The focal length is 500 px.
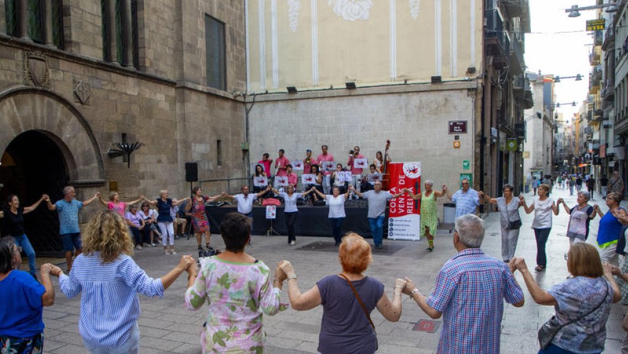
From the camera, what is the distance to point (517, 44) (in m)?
28.9

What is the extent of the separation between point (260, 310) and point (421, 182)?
14.1 m

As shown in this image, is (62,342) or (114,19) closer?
(62,342)

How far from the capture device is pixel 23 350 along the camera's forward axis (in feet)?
11.4

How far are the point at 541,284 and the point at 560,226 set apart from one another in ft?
34.2

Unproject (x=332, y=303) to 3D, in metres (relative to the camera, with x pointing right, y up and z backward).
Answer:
(0.12, -0.82, -3.24)

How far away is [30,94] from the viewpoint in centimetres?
1107

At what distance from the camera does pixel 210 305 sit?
3289mm

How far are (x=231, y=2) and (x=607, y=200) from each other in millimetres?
16011

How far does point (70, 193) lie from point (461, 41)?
1409 cm

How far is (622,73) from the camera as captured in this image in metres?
28.5

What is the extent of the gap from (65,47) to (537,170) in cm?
5459

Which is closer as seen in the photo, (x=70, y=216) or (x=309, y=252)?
(x=70, y=216)

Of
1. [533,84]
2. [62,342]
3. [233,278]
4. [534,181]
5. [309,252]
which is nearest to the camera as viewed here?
[233,278]

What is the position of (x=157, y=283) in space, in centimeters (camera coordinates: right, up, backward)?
(-110, -75, -346)

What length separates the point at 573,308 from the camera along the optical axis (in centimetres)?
353

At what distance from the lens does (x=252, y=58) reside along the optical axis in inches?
813

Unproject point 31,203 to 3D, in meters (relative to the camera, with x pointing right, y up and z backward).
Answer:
(-7.73, -0.74, -13.34)

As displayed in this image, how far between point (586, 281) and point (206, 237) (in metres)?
9.88

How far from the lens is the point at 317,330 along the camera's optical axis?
6.42m

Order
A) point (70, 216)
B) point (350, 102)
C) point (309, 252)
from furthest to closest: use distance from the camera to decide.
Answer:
point (350, 102) > point (309, 252) > point (70, 216)

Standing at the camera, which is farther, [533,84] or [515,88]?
[533,84]

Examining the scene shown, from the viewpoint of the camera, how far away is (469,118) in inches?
708
